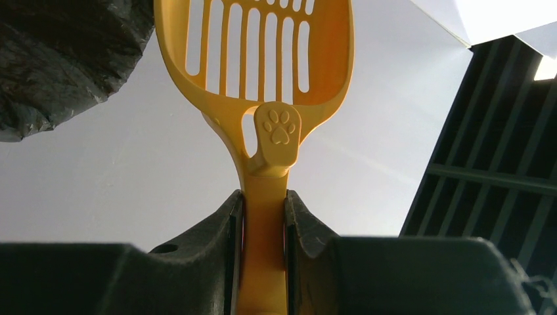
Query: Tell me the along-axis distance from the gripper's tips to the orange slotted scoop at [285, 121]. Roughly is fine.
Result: 8 mm forward.
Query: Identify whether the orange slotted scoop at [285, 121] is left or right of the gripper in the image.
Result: Right, that's it.
